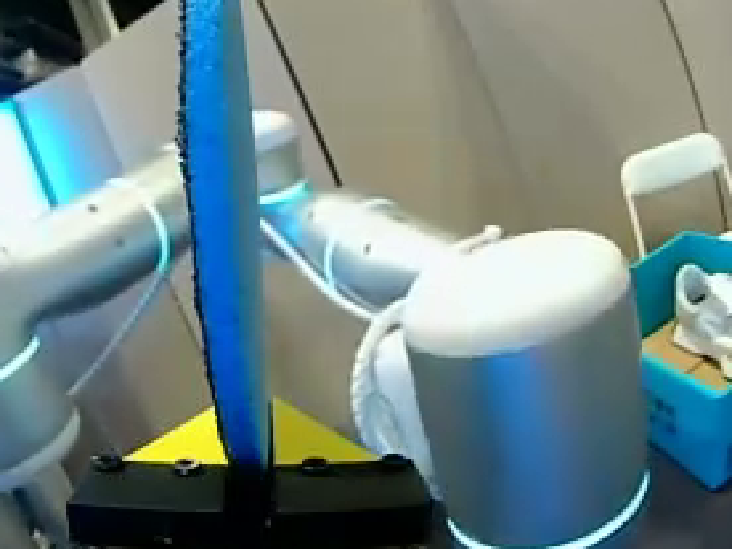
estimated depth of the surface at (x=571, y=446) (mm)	192
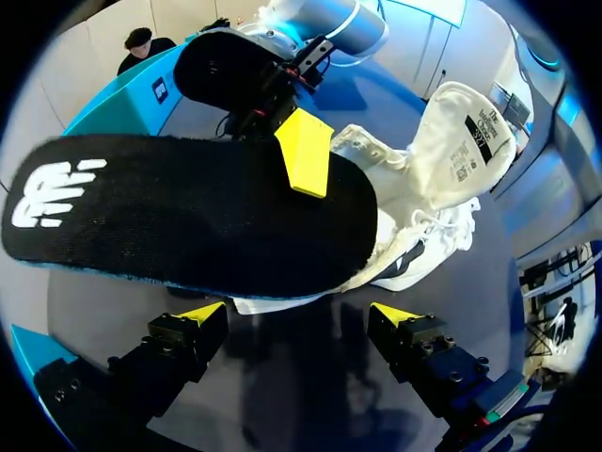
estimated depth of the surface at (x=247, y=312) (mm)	164
